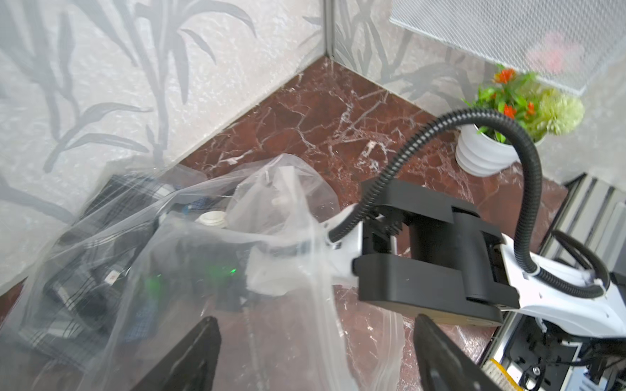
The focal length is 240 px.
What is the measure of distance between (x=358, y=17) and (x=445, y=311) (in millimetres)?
741

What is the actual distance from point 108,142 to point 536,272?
0.706m

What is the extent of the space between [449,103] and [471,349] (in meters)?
0.534

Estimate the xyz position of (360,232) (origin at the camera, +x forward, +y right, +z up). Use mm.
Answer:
(198, 39, -29)

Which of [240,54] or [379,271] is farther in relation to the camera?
[240,54]

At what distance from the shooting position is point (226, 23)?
21.24 inches

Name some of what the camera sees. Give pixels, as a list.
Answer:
- round white valve [211,219]

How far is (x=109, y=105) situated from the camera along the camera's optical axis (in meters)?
0.469

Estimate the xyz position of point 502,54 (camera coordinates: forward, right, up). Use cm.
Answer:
(40.5, 32.9, 22.9)

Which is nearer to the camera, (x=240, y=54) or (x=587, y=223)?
(x=587, y=223)

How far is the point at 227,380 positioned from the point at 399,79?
774mm

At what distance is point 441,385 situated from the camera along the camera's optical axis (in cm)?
7.6

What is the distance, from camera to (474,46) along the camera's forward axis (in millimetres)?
427

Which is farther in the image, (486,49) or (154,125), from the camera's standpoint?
(154,125)

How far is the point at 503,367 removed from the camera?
0.361 meters

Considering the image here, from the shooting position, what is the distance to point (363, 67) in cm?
76.1

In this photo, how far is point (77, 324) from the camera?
16.22 inches

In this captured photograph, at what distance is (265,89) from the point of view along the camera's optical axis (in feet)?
2.299
